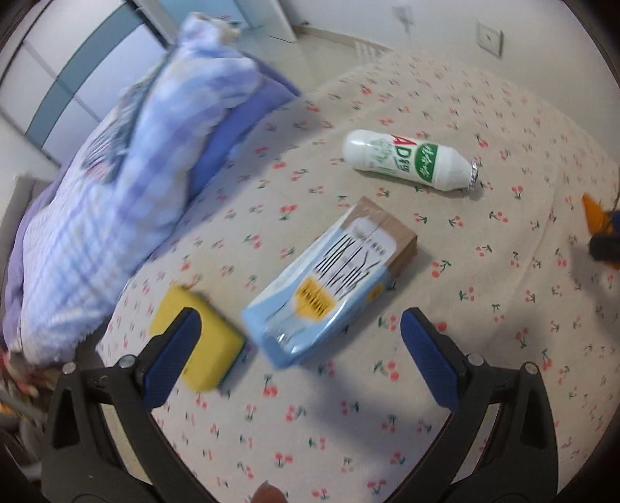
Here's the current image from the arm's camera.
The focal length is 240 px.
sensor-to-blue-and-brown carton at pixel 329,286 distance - 0.139m
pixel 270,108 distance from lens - 0.255m
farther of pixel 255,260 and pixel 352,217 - pixel 255,260
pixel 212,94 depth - 0.182m
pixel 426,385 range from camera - 0.120m
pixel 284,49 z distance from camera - 1.369m
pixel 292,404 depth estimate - 0.146m
